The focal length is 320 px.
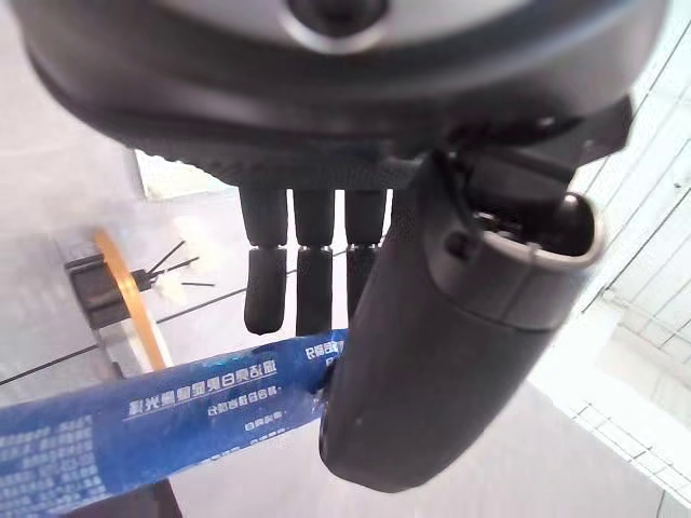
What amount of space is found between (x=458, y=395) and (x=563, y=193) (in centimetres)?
4.1

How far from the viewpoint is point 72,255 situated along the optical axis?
35.1cm

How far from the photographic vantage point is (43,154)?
0.290 meters

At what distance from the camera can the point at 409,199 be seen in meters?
0.061

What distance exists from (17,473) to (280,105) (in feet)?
0.373

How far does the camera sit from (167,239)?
409mm

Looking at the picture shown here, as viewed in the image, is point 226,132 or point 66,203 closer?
point 226,132

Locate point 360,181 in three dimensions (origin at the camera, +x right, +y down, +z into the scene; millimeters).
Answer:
(3, -22, 80)

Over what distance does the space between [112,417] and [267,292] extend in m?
0.074

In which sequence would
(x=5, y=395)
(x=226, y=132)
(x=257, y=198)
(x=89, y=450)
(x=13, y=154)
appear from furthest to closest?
(x=5, y=395) > (x=13, y=154) > (x=257, y=198) > (x=89, y=450) > (x=226, y=132)

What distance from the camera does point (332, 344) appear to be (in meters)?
0.126

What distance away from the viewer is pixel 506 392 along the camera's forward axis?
0.211 feet

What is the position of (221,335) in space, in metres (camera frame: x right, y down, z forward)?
(-0.218, 0.114, 0.573)

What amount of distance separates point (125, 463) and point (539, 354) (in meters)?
0.109

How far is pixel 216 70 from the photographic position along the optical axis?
0.046 meters

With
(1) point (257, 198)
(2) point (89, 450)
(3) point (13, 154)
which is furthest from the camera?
(3) point (13, 154)

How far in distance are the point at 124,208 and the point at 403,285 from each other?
396mm

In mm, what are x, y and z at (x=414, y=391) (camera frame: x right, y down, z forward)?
(14, 25, 68)

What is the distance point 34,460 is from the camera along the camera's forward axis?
85 millimetres

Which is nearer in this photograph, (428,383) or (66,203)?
(428,383)

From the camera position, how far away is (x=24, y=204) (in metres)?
0.301

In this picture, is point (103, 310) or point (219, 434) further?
point (103, 310)

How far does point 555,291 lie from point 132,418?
0.112 meters
